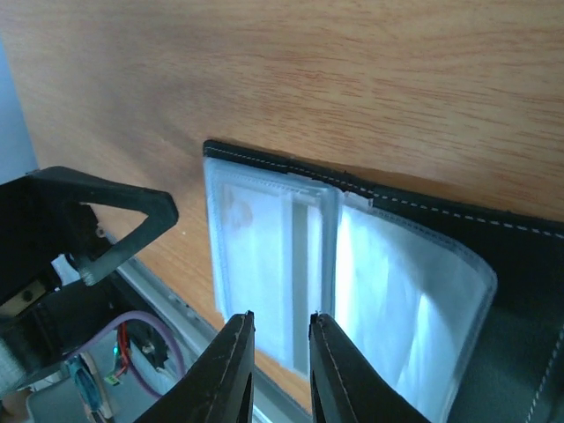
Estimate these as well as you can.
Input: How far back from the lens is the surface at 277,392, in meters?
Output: Close to 0.216 meters.
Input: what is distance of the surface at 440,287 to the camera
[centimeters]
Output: Depth: 9.8 centimeters.
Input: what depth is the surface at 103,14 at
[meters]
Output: Maybe 0.213 meters.
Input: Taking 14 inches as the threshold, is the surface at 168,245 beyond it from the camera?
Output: No.
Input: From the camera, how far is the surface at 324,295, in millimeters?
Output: The surface at 324,295 sits about 135 millimeters away.
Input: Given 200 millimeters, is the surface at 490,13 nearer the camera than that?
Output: Yes.
